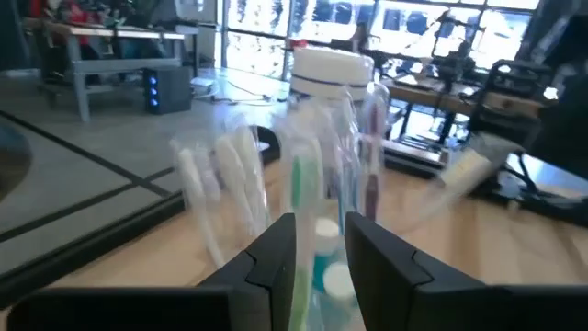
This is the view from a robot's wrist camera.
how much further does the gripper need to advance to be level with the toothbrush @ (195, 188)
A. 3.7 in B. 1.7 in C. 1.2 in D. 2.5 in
B.

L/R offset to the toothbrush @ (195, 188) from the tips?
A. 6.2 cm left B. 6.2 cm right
A.

